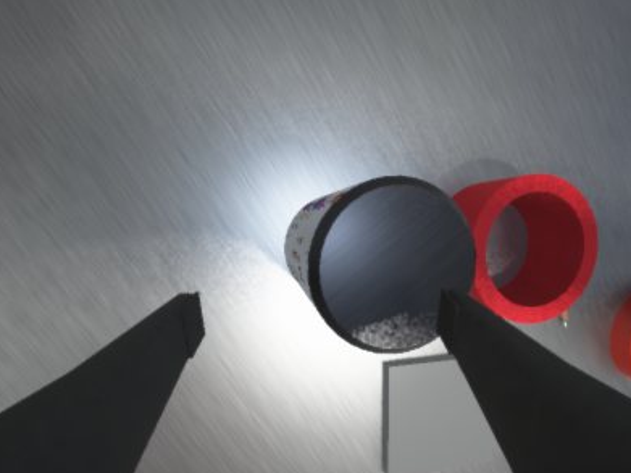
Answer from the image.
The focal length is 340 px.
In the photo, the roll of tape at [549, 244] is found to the right of the gripper.
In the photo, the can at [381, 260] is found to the right of the gripper.
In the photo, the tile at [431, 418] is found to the right of the gripper.
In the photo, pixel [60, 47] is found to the left of the gripper.
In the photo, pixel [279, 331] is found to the left of the gripper.
